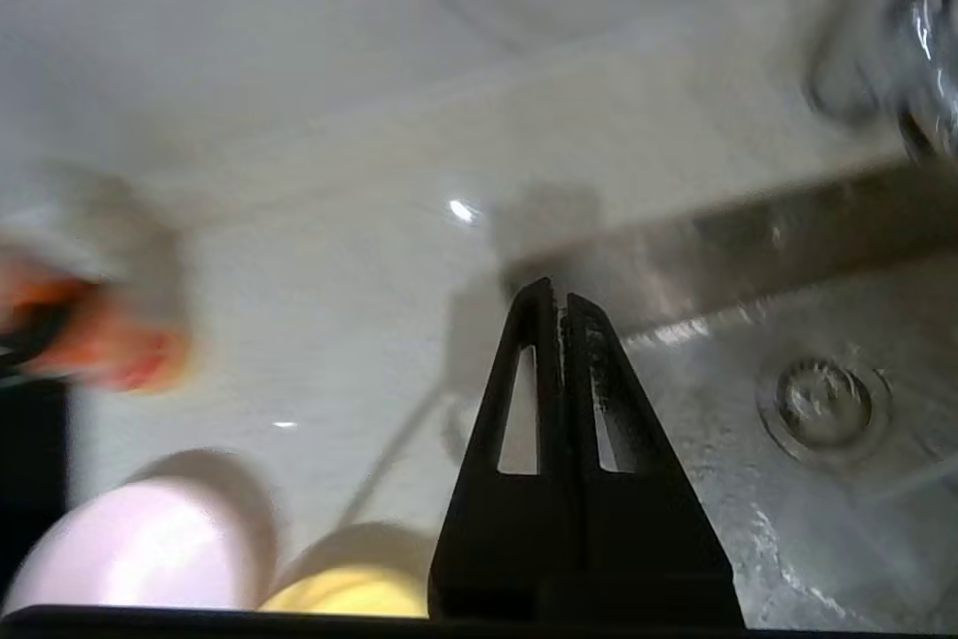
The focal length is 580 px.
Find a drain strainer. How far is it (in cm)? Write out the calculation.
Location: (820, 393)
Opposite edges: (759, 408), (888, 413)
Span in pixels = sqrt((888 - 759)**2 + (413 - 408)**2) = 129 px
Physical span ~ 10.8 cm
Distance = focal length * physical span / span in pixels = 580 * 10.8 / 129 = 48.6 cm
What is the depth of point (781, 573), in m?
0.466
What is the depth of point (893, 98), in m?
0.370
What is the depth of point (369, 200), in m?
0.407
